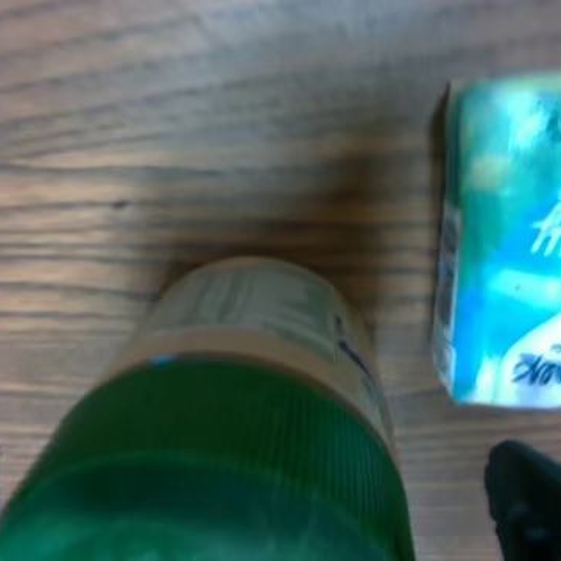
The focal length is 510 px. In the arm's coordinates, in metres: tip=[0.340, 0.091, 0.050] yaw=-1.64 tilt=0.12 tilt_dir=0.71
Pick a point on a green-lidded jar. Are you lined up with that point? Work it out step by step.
Green-lidded jar: at (218, 458)
Spot straight below the gripper: (271, 333)
Error right in the image ≈ -0.002 m
Error up in the image ≈ 0.021 m (measured in the arm's xy plane; from this camera angle, the point appears below the landing spot)
Image right, in the arm's axes = (cos(yaw), sin(yaw)) = (cos(-1.64), sin(-1.64)) = (-0.069, -0.998)
Image up, in the arm's axes = (-sin(yaw), cos(yaw)) = (0.998, -0.069)
Move = error right × image right + error up × image up = -0.002 × (-0.069, -0.998) + 0.021 × (0.998, -0.069) = (0.021, 0.001) m
New position = tip + move = (0.340, 0.091) + (0.021, 0.001) = (0.361, 0.092) m
Length of the move = √(0.021² + 0.001²) = 0.021 m
Lined up (within 0.02 m)? 0.021 ≥ 0.02, so no
